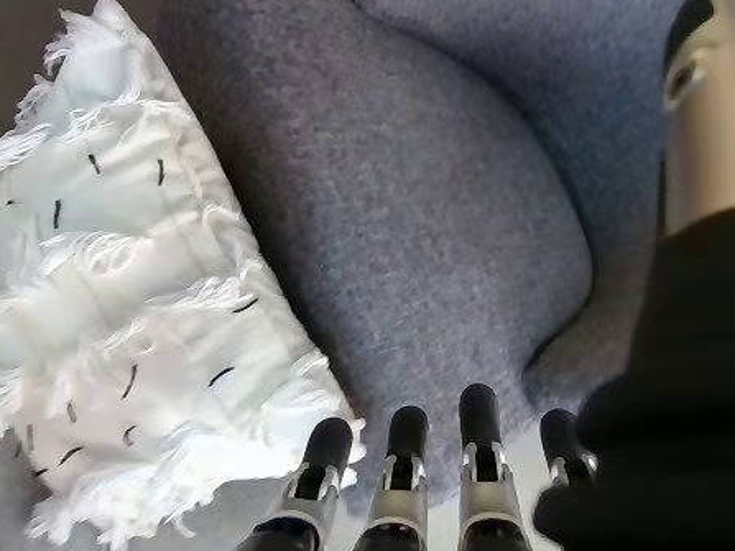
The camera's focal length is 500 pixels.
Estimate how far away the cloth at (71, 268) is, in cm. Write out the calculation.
Actual span ≈ 33.9 cm
Opposite edges: (0, 139), (201, 504)
Span in pixels = √((201 - 0)² + (504 - 139)²) = 417 px
Distance from the camera = focal length × actual span / span in pixels = 500 × 33.9 / 417 = 40.6 cm
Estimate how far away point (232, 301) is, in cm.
40.6
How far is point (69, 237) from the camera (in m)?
0.377
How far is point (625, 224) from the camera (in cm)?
84.4
